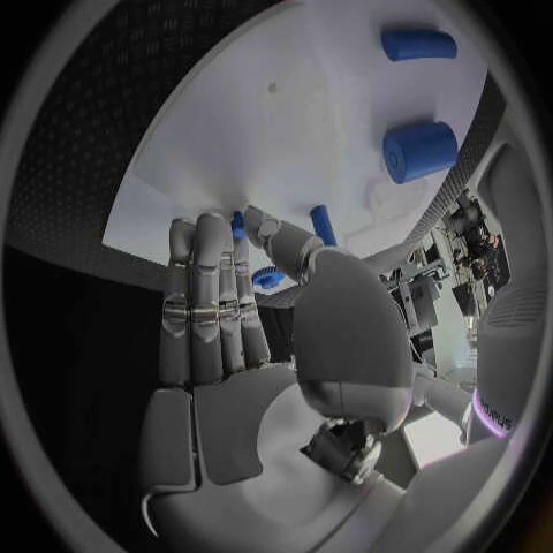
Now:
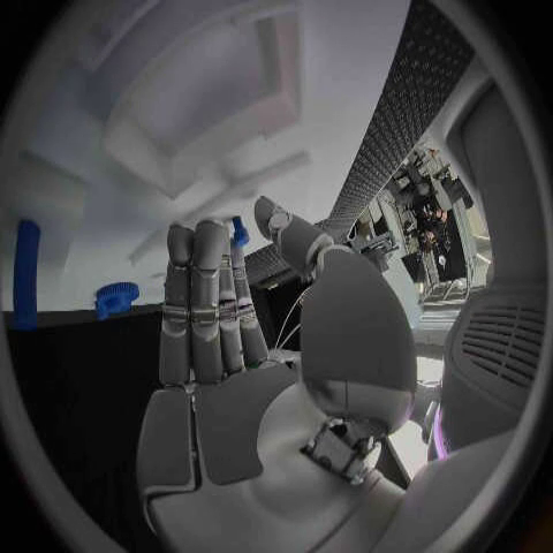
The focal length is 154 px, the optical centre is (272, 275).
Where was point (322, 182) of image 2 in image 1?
[406, 223]
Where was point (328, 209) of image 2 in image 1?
[403, 237]
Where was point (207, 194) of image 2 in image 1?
[366, 224]
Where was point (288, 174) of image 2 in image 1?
[397, 220]
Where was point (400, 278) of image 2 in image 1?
[450, 310]
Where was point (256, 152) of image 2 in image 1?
[392, 212]
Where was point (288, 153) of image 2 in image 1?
[400, 212]
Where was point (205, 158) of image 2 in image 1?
[380, 212]
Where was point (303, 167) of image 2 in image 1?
[402, 217]
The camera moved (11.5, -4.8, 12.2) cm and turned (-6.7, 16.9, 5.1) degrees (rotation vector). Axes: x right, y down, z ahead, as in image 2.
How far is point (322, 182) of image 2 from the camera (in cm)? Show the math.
Same point in image 1: (406, 223)
Lens distortion: too large to triangulate
Depth: about 14.0 cm
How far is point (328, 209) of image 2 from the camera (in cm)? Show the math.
Same point in image 1: (403, 237)
Lens distortion: too large to triangulate
Depth: about 21.7 cm
